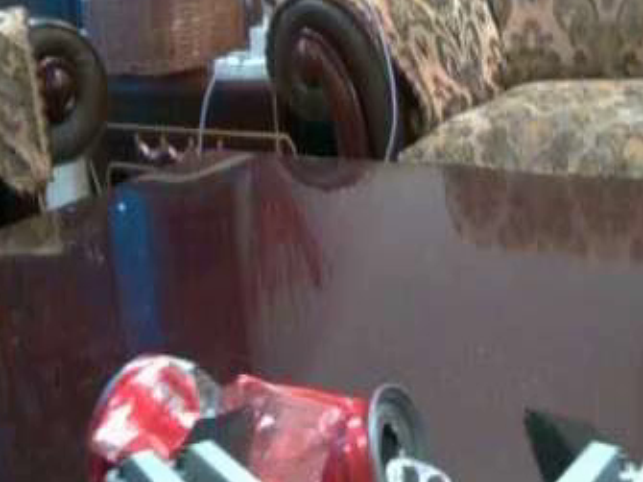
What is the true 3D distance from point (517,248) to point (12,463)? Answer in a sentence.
The estimated distance from point (12,463) to point (517,248) is 36.5 centimetres.
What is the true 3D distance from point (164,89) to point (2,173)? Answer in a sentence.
The estimated distance from point (2,173) to point (164,89) is 70.5 centimetres.
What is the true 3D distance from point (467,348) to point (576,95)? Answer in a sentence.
The estimated distance from point (576,95) to point (467,348) is 105.0 centimetres.
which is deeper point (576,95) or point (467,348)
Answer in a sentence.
Given point (576,95) and point (467,348), the farther one from the lens is point (576,95).
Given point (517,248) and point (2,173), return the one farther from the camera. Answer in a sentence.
Comparing how far point (517,248) and point (2,173) are from the camera, the farther is point (2,173).
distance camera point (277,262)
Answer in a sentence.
From the lens, point (277,262) is about 52.6 centimetres away.
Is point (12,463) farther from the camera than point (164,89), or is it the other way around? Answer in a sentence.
Comparing point (164,89) and point (12,463), the more distant object is point (164,89).
